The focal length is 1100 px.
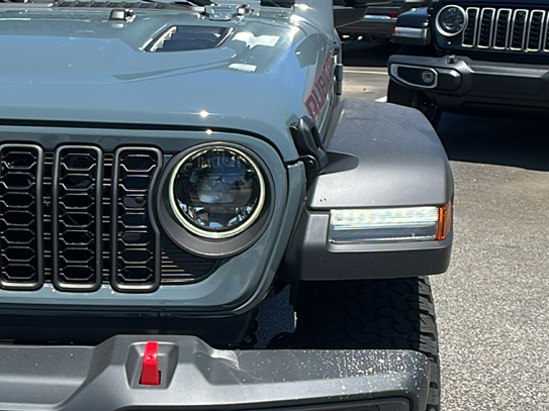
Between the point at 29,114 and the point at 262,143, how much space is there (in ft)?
1.53

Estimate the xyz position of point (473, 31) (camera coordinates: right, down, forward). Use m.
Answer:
(1.40, -1.25, 8.27)

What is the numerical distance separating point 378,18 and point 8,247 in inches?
438

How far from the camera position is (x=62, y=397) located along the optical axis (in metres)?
1.99

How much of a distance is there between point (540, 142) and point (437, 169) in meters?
6.99

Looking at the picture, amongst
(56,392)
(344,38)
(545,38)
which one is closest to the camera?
(56,392)

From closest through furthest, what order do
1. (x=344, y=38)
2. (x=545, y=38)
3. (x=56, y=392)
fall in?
(x=56, y=392)
(x=545, y=38)
(x=344, y=38)

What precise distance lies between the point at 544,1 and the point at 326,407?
21.2ft

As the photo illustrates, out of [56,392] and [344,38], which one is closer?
[56,392]

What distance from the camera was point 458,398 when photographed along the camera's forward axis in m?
4.05

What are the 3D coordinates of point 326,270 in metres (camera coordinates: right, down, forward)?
(0.10, 0.14, 2.36)

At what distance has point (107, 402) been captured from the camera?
1.99m

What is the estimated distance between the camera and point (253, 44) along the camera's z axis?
2845 millimetres

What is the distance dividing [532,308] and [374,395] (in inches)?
123

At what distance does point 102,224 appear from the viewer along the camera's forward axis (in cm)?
218

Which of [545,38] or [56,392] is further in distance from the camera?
[545,38]

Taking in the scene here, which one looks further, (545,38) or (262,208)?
(545,38)

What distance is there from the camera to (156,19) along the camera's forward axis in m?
3.06

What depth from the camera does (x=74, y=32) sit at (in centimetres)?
276

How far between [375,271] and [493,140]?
7158 mm

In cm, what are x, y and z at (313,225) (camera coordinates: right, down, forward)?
(8, 4, 237)

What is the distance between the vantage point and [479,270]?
567 centimetres

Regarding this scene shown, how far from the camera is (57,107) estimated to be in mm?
2165
